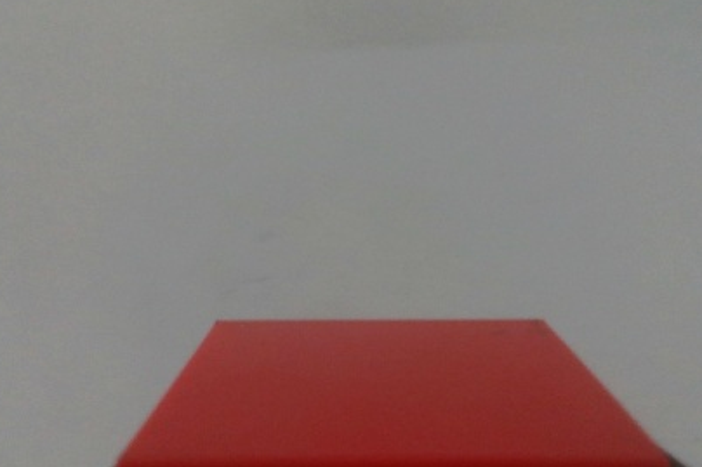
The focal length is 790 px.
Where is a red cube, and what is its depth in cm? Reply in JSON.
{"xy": [391, 447], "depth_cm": 8.3}
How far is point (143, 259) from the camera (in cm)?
22.9
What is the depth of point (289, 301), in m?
0.233
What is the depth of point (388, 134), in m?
0.235
